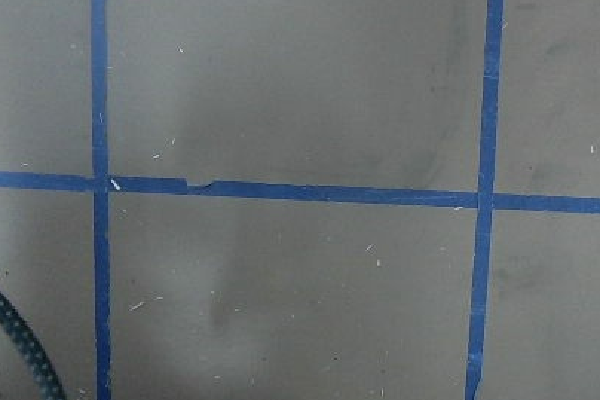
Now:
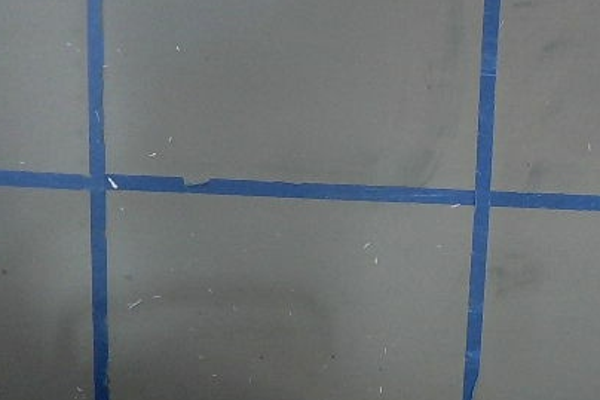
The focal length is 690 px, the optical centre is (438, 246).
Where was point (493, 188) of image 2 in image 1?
[496, 190]
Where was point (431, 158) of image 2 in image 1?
[434, 160]
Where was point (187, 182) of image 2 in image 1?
[190, 183]
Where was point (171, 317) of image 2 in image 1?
[173, 319]
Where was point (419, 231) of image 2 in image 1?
[422, 233]
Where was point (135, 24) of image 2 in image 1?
[138, 26]
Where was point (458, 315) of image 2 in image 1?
[460, 318]
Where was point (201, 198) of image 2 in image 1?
[203, 200]
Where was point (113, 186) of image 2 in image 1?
[116, 188]
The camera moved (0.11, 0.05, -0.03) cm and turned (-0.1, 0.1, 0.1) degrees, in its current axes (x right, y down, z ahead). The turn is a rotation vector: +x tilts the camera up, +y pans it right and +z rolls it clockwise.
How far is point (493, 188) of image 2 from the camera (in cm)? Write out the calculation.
Match in image 1: (496, 190)
Lens distortion: small
Without the rotation = (496, 190) rotated by (0.1, -0.1, -0.1) degrees = (495, 189)
Disparity in x = 495 − 493 = 2 px, too small to triangulate
Depth by eye ≈ 44.0 cm
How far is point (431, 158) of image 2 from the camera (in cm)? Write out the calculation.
Match in image 1: (434, 160)
Lens distortion: small
Without the rotation = (434, 160) rotated by (0.1, -0.1, -0.1) degrees = (433, 159)
Disparity in x = 433 − 431 = 2 px, too small to triangulate
Depth by eye ≈ 43.7 cm
